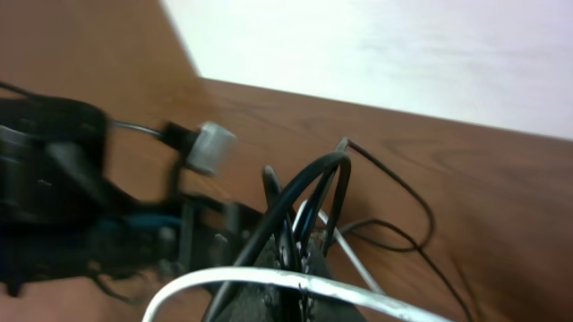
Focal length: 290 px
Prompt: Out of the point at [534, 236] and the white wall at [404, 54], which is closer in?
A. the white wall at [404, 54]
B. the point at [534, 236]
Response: B. the point at [534, 236]

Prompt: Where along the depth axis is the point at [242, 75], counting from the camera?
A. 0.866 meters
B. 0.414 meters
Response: A. 0.866 meters

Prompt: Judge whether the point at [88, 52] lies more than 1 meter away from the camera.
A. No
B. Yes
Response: A. No

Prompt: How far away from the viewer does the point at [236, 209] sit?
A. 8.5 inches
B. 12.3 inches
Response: A. 8.5 inches

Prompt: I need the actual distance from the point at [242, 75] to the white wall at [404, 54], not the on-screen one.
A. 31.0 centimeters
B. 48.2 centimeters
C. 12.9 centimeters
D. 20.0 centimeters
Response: B. 48.2 centimeters

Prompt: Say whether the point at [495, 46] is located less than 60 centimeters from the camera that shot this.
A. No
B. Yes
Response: B. Yes

